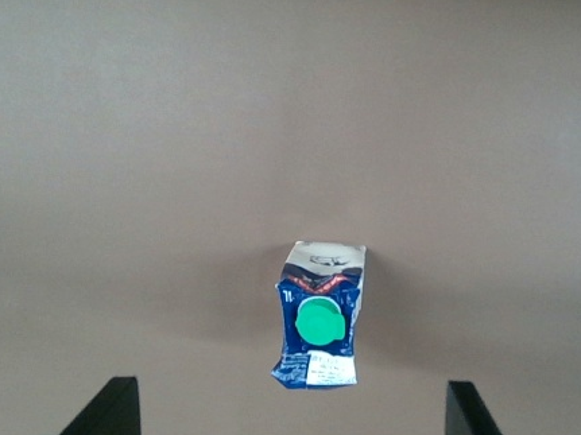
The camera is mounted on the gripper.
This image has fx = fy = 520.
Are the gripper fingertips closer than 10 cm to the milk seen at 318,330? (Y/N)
N
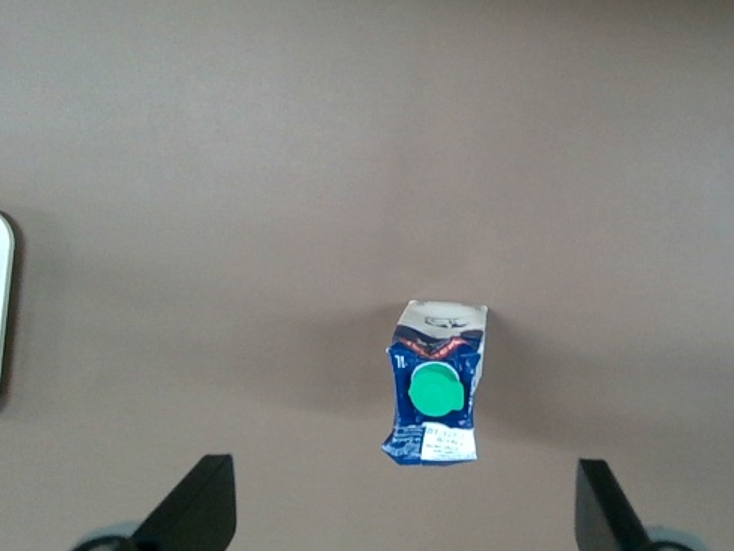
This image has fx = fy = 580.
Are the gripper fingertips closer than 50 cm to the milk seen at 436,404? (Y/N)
Y
